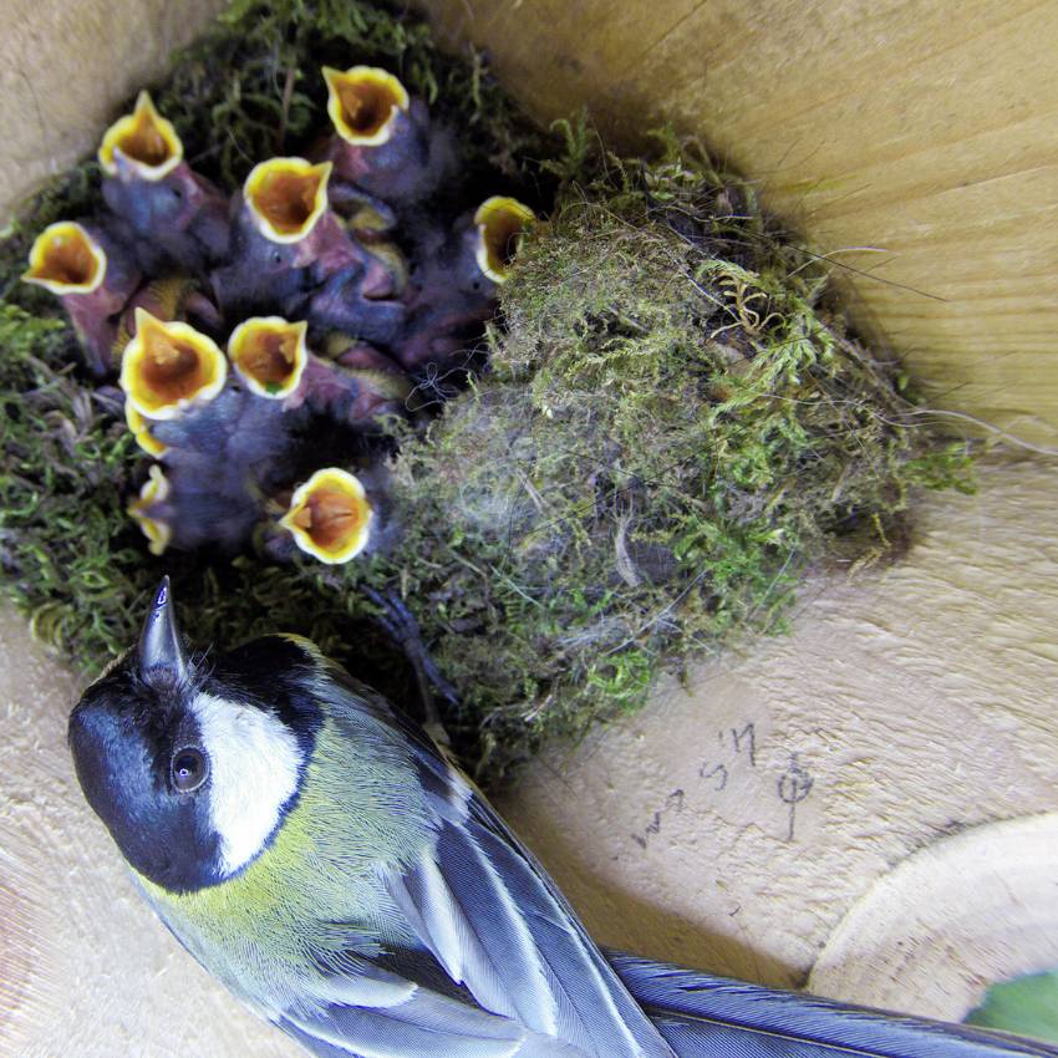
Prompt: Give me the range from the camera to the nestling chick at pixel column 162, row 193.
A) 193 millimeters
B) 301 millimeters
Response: A) 193 millimeters

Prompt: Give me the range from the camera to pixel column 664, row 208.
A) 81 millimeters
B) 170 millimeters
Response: B) 170 millimeters

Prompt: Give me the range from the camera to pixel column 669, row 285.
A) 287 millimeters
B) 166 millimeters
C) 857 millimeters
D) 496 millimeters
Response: B) 166 millimeters

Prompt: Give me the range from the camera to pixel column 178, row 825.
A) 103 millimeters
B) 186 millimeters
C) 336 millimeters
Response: B) 186 millimeters

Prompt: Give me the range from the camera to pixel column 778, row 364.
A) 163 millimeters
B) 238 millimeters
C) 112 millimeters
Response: A) 163 millimeters

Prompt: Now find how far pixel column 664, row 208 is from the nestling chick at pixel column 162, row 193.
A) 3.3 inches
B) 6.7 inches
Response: A) 3.3 inches

